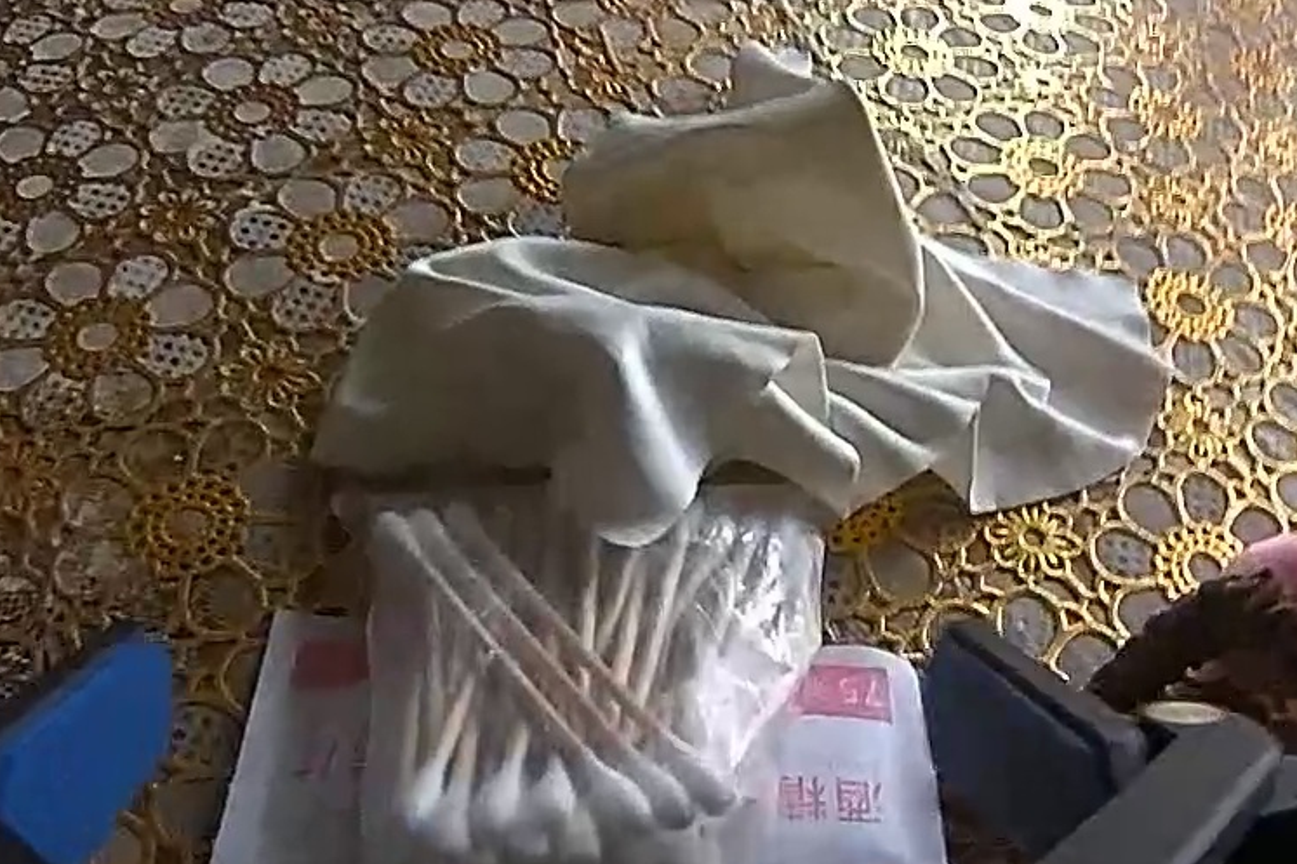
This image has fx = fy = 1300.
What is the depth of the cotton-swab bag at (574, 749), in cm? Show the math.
True size ~ 4.7 cm
Opposite edges: (366, 740), (773, 759)
Size in pixels = sqrt((773 - 366)**2 + (759 - 740)**2) = 407 px
Depth = focal length * true size / size in pixels = 1300 * 4.7 / 407 = 15.0 cm
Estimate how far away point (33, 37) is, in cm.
27.6
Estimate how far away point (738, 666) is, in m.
0.15
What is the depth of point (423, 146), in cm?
25.8
